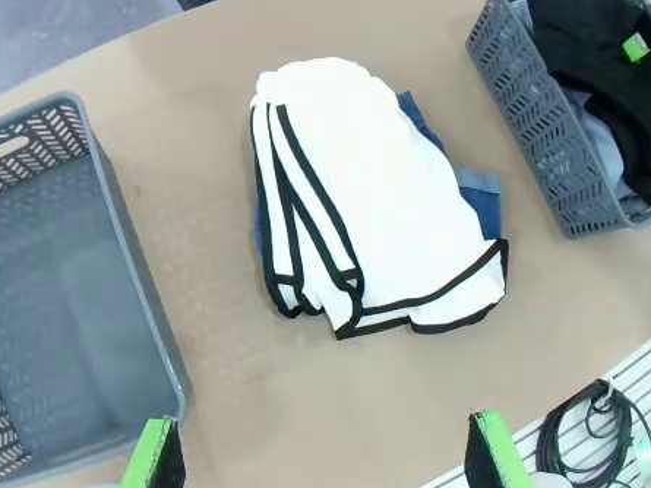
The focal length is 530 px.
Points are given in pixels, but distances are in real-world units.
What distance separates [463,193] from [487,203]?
3.4cm

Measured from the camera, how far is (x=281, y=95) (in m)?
0.479

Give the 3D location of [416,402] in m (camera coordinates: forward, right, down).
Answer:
(0.527, 0.095, 0.164)

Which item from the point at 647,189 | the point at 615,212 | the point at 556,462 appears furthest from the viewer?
the point at 556,462

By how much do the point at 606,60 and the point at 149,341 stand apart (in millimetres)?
531

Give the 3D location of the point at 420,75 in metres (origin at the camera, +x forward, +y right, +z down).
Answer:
(0.592, 0.112, -0.198)

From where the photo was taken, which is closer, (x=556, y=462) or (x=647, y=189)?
(x=647, y=189)

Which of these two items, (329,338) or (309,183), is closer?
(309,183)

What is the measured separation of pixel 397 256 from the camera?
493mm

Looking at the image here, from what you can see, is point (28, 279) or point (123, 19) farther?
point (123, 19)

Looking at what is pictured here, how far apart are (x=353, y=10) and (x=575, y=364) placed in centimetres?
49.4

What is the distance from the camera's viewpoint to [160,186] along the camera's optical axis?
534mm

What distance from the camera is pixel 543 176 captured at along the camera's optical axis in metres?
0.570

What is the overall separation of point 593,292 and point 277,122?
1.355ft

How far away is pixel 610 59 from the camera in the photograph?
44.5 cm

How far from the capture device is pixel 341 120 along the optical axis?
0.482m

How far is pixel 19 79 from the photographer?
1.421 metres

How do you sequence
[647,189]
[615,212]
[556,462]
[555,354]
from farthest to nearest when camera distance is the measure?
[556,462] → [555,354] → [647,189] → [615,212]

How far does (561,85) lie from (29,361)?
24.30 inches

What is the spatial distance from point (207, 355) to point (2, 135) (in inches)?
11.55

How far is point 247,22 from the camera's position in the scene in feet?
1.897

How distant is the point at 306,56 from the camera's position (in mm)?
579

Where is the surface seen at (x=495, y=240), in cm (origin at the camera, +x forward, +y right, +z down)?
(51.9, 17.2, -0.4)
